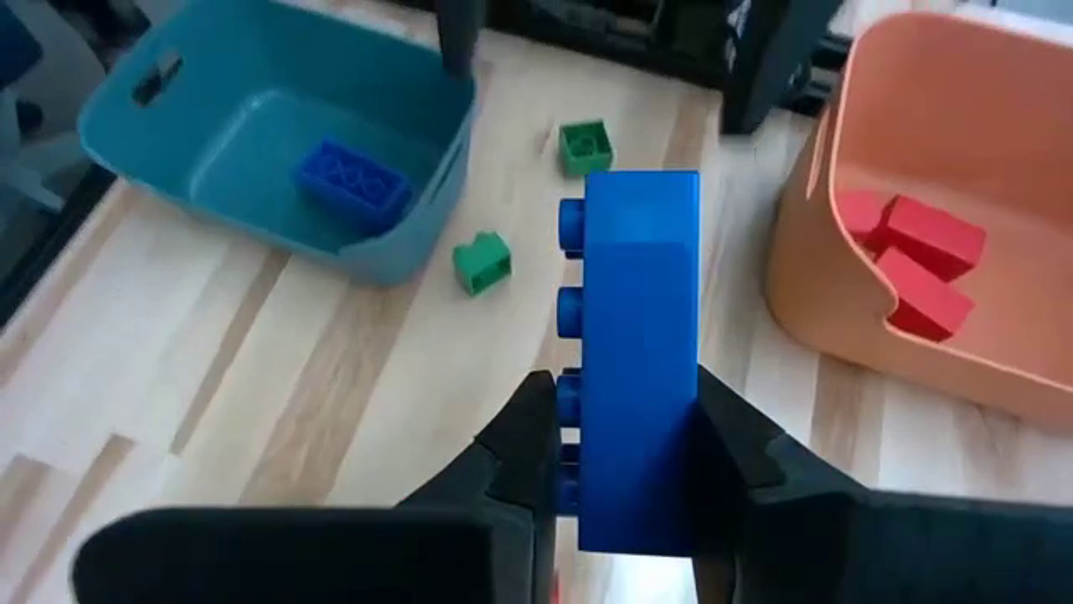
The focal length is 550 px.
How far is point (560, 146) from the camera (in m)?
0.393
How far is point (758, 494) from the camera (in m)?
0.061
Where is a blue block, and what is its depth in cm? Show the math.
Position in the image: (631, 309)
Endpoints: (623, 552), (630, 171)
Span in pixels = sqrt((630 - 623)^2 + (552 - 171)^2) = 381 px
Actual span ≈ 6.5 cm
Distance from the camera = focal length * actual span / span in pixels = 550 * 6.5 / 381 = 9.4 cm
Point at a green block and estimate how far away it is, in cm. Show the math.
Position in the image: (482, 259)
Endpoints: (457, 276), (506, 246)
Span in pixels = sqrt((506 - 457)^2 + (276 - 246)^2) = 57 px
Actual span ≈ 3.5 cm
Distance from the camera = focal length * actual span / span in pixels = 550 * 3.5 / 57 = 33.8 cm
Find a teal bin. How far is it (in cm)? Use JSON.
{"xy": [255, 78], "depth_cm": 39.2}
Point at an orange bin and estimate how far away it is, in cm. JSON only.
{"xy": [944, 126], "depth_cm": 36.2}
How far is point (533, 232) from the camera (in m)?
0.379
